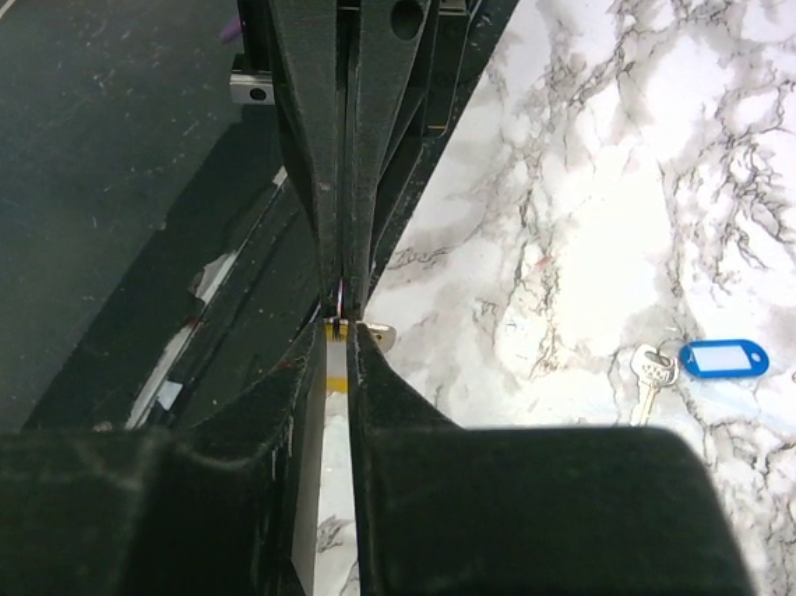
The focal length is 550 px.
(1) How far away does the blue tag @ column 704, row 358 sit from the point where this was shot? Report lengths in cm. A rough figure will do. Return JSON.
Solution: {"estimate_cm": 31}
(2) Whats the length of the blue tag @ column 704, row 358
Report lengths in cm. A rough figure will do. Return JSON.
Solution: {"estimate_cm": 5}
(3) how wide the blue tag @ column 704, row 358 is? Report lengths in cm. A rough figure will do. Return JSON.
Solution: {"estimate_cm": 2}
